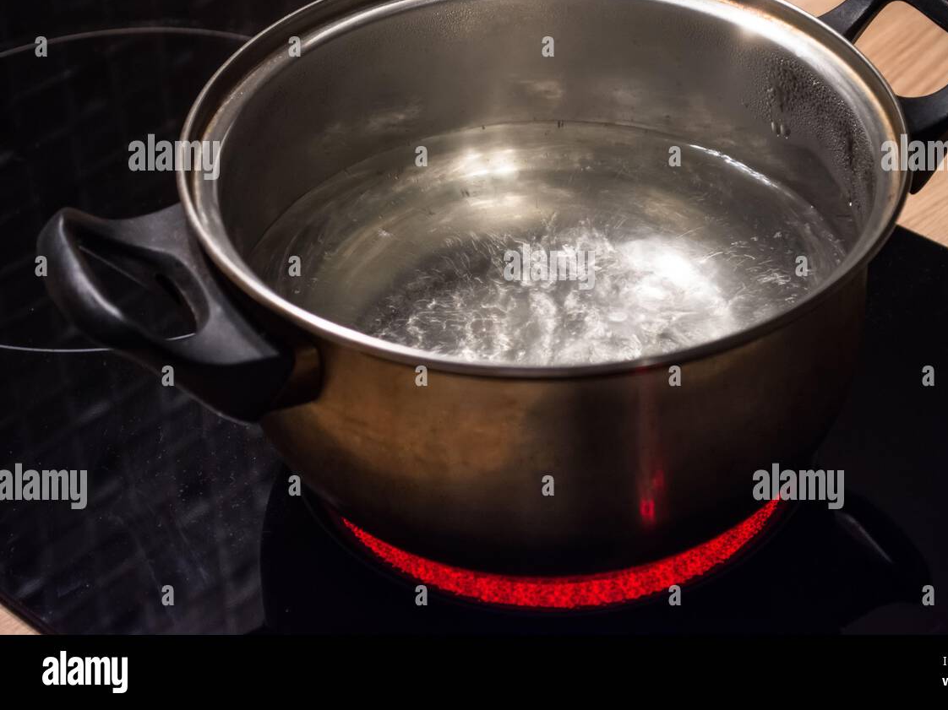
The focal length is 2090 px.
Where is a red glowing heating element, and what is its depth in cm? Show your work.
Location: (571, 585)
Edges: (357, 539), (756, 535)
Span in pixels = sqrt((756 - 357)^2 + (539 - 535)^2) = 399 px
Actual span ≈ 12.3 cm
Depth = focal length * actual span / span in pixels = 2090 * 12.3 / 399 = 64.4 cm
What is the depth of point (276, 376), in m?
0.57
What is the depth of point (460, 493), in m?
0.58
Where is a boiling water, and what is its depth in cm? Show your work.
Location: (531, 219)
Edges: (253, 250), (838, 246)
Span in pixels = sqrt((838 - 253)^2 + (250 - 246)^2) = 585 px
Actual span ≈ 20.2 cm
Depth = focal length * actual span / span in pixels = 2090 * 20.2 / 585 = 72.2 cm
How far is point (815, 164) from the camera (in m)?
0.70
